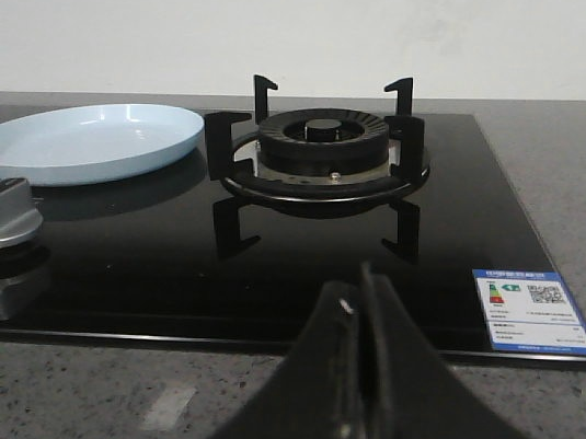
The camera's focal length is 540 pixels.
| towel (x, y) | no towel in view |
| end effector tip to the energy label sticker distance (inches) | 6.9 |
